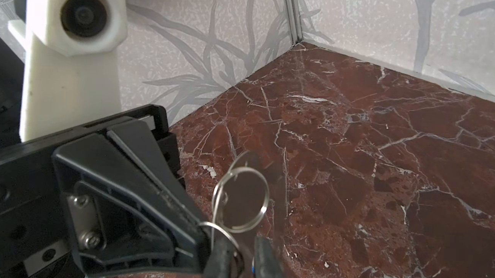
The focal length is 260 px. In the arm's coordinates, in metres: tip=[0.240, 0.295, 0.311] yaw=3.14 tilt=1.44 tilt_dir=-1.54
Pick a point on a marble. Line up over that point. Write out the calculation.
Marble: pixel (450, 219)
Where the gripper would land: (237, 251)
Error right in the picture: about 0.218 m
Error up in the picture: about 0.150 m
Picture right, in the arm's axes = (cos(yaw), sin(yaw)) = (cos(3.14), sin(3.14)) = (-1.000, 0.002)
Picture up, in the arm's axes = (-sin(yaw), cos(yaw)) = (-0.002, -1.000)
Move = error right * picture right + error up * picture up = 0.218 * (-1.000, 0.002) + 0.150 * (-0.002, -1.000) = (-0.218, -0.150) m
Goal = tip + move = (0.240, 0.295) + (-0.218, -0.150) = (0.022, 0.145) m
Distance to move = sqrt((-0.218)^2 + (-0.150)^2) = 0.265 m
Lined up before moving (within 0.02 m)? 0.265 >= 0.02, so no
